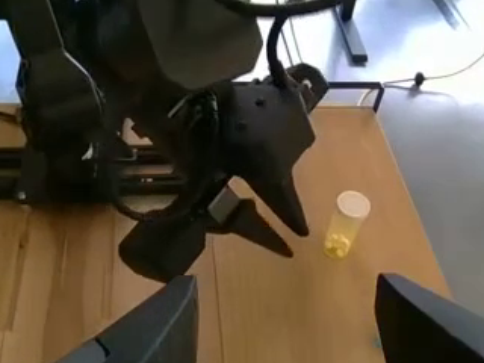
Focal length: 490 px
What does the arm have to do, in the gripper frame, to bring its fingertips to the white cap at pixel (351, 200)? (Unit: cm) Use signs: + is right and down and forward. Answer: 7.0, 7.5, 27.3
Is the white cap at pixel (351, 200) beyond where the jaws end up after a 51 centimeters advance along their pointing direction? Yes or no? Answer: no
